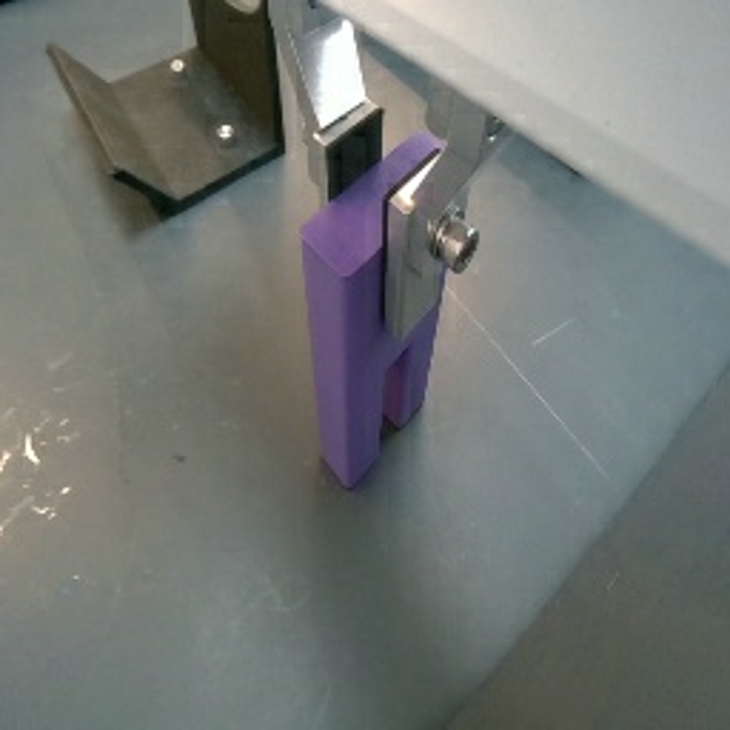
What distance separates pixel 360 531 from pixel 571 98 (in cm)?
15.4

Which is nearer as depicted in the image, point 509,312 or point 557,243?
point 509,312

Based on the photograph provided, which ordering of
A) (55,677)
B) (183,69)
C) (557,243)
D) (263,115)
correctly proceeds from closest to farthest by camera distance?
(55,677) < (557,243) < (263,115) < (183,69)

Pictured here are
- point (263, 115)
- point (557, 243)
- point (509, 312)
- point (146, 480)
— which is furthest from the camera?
point (263, 115)

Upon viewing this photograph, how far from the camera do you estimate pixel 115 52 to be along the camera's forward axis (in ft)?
1.156

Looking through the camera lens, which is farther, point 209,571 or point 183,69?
point 183,69

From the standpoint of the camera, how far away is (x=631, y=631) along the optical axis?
146mm

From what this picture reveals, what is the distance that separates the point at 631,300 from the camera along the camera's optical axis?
0.250m

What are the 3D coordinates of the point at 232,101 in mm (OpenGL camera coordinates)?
(-87, 139, -311)

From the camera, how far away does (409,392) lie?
0.204 meters

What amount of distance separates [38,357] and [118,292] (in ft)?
0.150

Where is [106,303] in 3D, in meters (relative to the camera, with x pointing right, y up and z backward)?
(-0.137, 0.025, -0.242)

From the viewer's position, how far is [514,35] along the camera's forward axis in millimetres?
67

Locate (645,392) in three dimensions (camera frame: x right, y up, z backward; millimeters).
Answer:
(147, -10, -224)

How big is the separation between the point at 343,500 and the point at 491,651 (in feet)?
0.244

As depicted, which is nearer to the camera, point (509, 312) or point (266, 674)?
point (266, 674)

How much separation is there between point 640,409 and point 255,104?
26.6 centimetres

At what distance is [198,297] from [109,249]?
0.210 feet

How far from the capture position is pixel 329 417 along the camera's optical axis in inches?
7.14

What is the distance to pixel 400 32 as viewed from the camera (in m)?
0.081

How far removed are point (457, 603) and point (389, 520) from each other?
0.122 feet

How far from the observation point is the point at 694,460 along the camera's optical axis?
0.188 meters

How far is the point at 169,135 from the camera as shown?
0.970ft
